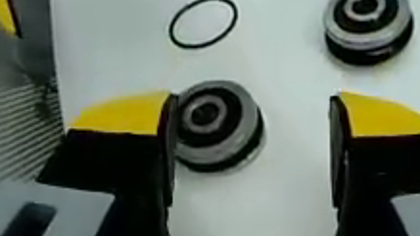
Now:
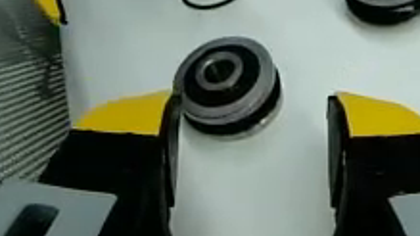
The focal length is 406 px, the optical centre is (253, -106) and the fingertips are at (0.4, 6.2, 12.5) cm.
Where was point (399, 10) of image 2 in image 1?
[377, 52]
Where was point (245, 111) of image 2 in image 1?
[230, 151]
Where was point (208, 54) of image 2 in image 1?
[194, 98]
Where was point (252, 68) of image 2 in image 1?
[235, 110]
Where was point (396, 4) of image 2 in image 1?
[373, 47]
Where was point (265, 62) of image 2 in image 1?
[248, 104]
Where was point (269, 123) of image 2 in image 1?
[255, 158]
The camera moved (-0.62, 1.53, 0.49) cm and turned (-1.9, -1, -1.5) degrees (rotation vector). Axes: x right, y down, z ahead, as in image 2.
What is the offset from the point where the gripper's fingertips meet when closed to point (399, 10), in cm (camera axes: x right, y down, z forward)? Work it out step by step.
Match in image 1: (377, 52)
Lens distortion: too large to triangulate
Depth by eye ~ 16.0 cm
Right of the camera ~ 6.2 cm
Down from the camera ~ 5.0 cm
From the fingertips = (right, down, depth) - fingertips = (6.2, 5.0, 16.0) - (0.4, 6.2, 12.5) = (5.8, -1.2, 3.5) cm
Would the fingertips close on that exact spot? no
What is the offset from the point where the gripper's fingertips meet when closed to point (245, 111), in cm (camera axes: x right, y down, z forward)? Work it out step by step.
Match in image 1: (230, 151)
Lens distortion: too large to triangulate
Depth by eye ~ 13.3 cm
Right of the camera ~ -0.3 cm
Down from the camera ~ 7.9 cm
From the fingertips = (right, down, depth) - fingertips = (-0.3, 7.9, 13.3) - (0.4, 6.2, 12.5) = (-0.7, 1.7, 0.8) cm
Would the fingertips close on that exact spot? maybe
